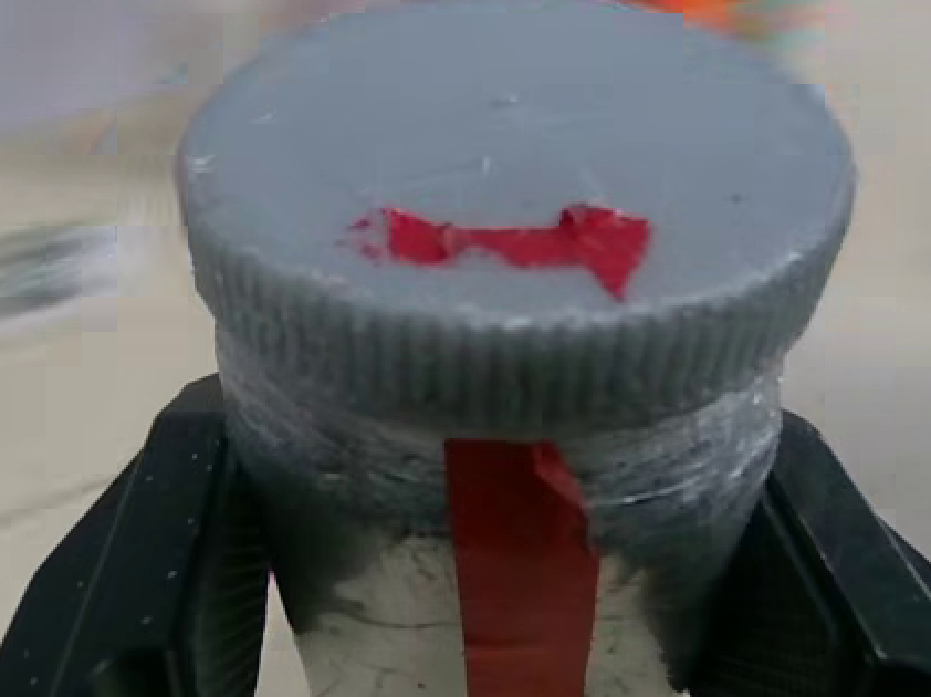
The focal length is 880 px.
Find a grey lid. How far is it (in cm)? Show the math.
Pixel: (496, 105)
Endpoints: (191, 247), (852, 175)
Size in the image = sqrt((852 - 191)^2 + (247 - 175)^2) = 665 px
Physical size ≈ 4.6 cm
Depth = focal length * physical size / size in the image = 880 * 4.6 / 665 = 6.1 cm
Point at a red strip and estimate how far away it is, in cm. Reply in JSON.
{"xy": [525, 558], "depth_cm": 5.9}
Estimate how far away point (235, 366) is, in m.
0.064
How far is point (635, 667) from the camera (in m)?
0.069
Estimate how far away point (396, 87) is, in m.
0.069
